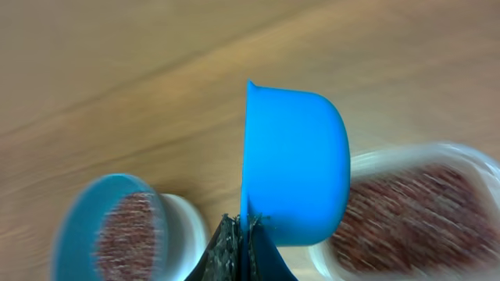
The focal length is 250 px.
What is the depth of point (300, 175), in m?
0.096
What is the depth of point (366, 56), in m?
0.341
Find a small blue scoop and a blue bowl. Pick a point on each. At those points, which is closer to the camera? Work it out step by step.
Small blue scoop: at (295, 156), depth ≈ 9.7 cm
Blue bowl: at (73, 258), depth ≈ 32.0 cm
Compare the depths: 9.7 < 32.0
Closer to the camera: small blue scoop
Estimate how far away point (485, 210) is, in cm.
20.9
